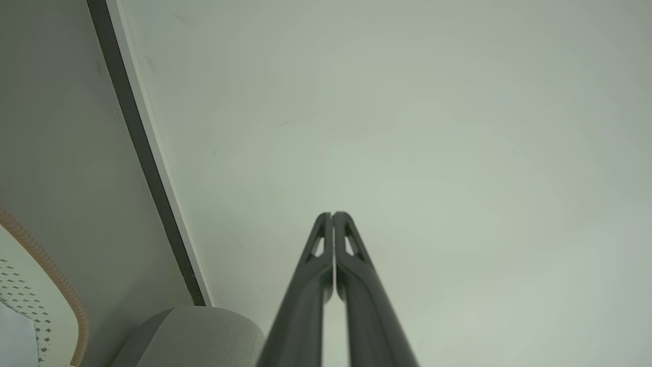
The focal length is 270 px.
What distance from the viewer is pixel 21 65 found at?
379 millimetres

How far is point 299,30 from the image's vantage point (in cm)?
50.5

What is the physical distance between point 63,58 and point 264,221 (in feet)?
1.743

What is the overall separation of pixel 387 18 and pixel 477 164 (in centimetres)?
37.1

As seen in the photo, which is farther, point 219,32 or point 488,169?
point 488,169

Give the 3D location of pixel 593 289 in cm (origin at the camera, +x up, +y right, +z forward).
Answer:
(-32.4, 81.1, 80.3)

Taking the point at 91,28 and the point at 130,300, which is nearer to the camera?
the point at 91,28

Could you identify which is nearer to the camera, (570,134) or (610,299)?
(570,134)

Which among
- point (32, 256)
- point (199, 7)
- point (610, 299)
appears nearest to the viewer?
point (32, 256)

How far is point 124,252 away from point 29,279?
0.987 ft

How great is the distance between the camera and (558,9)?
0.454 m

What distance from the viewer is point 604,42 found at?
0.471 meters

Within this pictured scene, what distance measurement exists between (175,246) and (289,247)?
0.343 metres

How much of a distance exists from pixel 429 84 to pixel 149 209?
0.728 m

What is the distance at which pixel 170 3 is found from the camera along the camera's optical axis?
49.2 cm

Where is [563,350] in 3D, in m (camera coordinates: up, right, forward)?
(-0.614, 0.875, 0.974)

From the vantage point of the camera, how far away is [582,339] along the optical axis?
93.5 cm

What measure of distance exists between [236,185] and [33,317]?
0.430 m

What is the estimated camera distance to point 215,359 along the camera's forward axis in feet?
1.778

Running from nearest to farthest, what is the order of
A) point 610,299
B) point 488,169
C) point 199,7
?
point 199,7 → point 488,169 → point 610,299

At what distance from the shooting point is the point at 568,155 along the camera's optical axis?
588 millimetres

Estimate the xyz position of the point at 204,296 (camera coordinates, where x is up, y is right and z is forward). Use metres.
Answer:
(-0.384, -0.416, 0.928)

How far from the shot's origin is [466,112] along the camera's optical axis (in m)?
0.562
